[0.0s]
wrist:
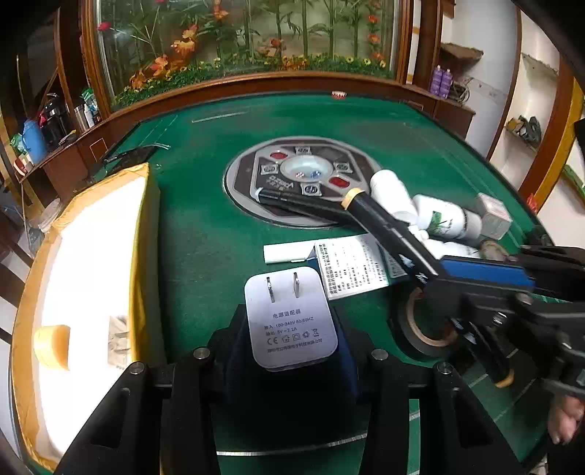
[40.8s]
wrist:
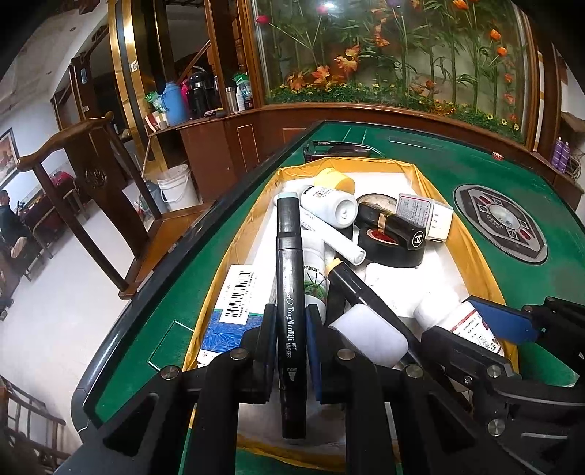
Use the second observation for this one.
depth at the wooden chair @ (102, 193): 0.48 m
